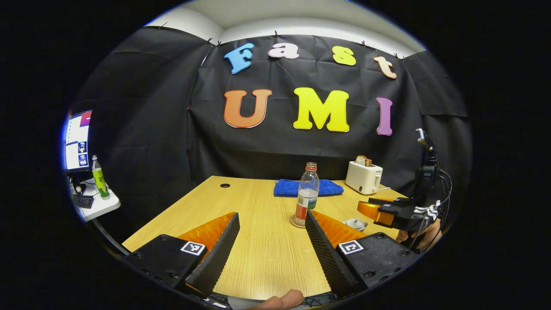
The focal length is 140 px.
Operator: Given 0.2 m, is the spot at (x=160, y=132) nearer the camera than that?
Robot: Nope.
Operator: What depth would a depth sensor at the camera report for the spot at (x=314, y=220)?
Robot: 0.117 m.
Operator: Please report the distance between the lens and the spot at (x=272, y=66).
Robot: 0.686 m.
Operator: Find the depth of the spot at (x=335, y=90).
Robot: 0.667 m.
